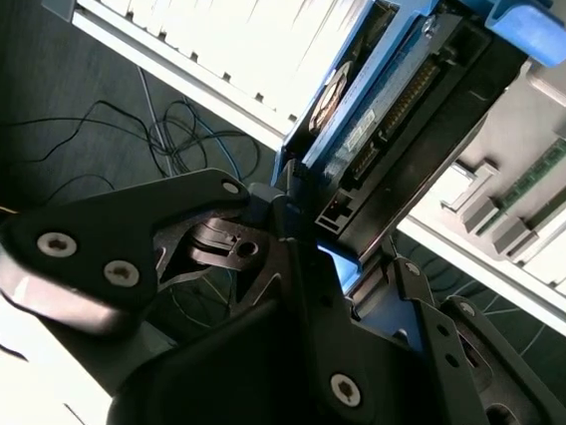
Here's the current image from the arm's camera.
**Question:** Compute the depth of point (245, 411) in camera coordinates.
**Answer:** 6.3 centimetres.

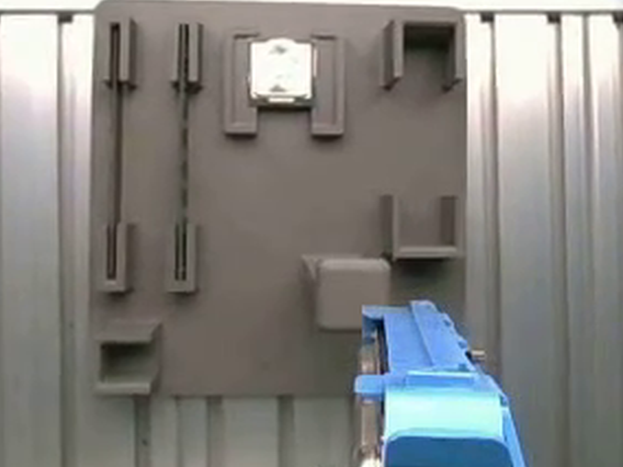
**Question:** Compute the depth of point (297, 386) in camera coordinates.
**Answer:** 48.5 centimetres.

